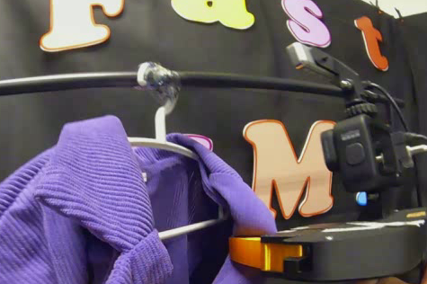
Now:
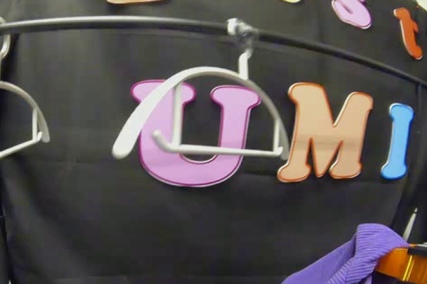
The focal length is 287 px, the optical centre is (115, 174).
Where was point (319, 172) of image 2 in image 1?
[287, 213]
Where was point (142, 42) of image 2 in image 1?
[72, 97]
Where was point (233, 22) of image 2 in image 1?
[144, 70]
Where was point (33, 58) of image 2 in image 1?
out of view
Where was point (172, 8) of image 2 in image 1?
[108, 52]
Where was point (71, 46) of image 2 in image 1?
[3, 103]
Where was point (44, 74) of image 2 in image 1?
out of view
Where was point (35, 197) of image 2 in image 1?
out of view
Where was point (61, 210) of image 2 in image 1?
hidden
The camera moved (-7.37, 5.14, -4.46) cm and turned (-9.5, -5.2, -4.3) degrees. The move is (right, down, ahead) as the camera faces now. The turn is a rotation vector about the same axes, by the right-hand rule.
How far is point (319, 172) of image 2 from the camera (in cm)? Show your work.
Same point in image 1: (287, 213)
Lens distortion: too large to triangulate
Depth by eye ≈ 61.9 cm
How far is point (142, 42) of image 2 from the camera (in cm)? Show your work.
Same point in image 1: (72, 97)
Lens distortion: too large to triangulate
Depth by eye ≈ 59.7 cm
